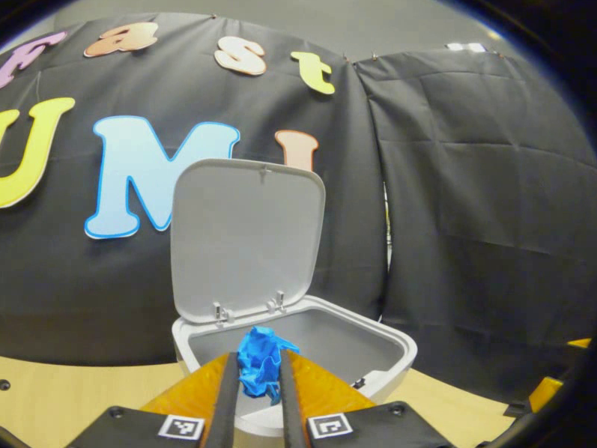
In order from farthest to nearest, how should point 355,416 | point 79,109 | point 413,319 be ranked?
point 413,319 → point 79,109 → point 355,416

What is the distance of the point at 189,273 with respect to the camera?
0.814 feet

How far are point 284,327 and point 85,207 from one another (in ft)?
1.625

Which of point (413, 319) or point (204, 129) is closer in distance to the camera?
point (204, 129)

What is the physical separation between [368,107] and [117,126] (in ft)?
3.337

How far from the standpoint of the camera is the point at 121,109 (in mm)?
402

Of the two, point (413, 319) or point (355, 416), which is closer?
point (355, 416)

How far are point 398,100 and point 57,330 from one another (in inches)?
60.22

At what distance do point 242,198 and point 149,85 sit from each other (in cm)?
51.8

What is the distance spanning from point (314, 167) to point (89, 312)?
84.5 centimetres

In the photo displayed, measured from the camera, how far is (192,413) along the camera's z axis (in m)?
0.055

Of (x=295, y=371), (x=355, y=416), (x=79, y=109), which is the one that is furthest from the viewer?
(x=79, y=109)

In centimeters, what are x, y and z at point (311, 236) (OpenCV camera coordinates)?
(2.0, 2.0, 35.6)

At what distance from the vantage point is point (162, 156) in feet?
1.578

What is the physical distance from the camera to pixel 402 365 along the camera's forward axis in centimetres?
19.9

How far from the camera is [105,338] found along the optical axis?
371mm

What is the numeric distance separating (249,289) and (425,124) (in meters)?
0.997

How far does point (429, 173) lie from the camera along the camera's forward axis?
2.709 feet

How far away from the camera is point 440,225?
0.784 meters

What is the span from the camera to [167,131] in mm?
488

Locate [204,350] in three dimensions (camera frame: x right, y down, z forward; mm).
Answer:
(-115, 183, 249)

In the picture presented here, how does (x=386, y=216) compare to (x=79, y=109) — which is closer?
(x=79, y=109)

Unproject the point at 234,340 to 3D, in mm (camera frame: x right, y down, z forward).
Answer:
(-80, 178, 279)
